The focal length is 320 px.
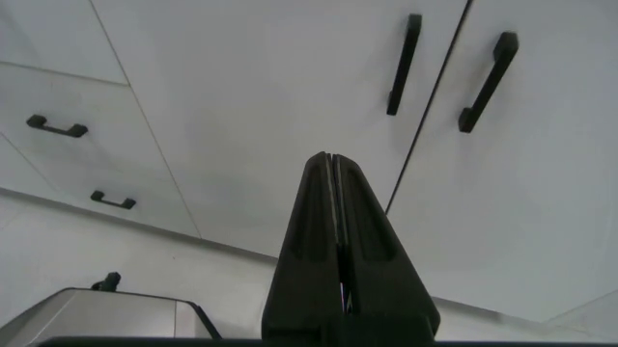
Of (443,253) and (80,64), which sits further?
(443,253)

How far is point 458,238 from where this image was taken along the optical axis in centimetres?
55.2

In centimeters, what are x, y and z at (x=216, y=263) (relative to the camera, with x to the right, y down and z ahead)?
(-23.3, 22.8, 81.3)

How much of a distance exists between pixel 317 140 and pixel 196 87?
0.572 feet

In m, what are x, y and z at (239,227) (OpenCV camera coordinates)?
(-0.146, 0.114, 0.683)

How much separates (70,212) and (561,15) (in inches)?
43.38

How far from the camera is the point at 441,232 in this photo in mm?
549

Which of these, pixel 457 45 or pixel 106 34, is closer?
pixel 457 45

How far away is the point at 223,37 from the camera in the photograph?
13.76 inches

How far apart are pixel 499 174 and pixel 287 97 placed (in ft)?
0.990

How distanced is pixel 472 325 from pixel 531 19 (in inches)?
28.72

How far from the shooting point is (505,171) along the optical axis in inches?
16.49

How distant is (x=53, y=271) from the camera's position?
77.8 centimetres

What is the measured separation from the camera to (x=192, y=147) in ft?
1.668

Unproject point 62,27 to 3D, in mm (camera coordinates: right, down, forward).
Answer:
(-301, -182, 384)

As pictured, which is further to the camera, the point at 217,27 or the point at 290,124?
the point at 290,124

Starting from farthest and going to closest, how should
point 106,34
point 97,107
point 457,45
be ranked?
point 97,107 → point 106,34 → point 457,45

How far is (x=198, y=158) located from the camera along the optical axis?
528 mm

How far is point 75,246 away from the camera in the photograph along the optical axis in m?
0.824

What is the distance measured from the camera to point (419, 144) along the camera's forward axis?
0.413 m

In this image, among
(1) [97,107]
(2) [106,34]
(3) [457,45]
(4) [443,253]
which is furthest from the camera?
(4) [443,253]

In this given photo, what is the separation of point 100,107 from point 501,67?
53.4cm

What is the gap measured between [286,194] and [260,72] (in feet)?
0.782
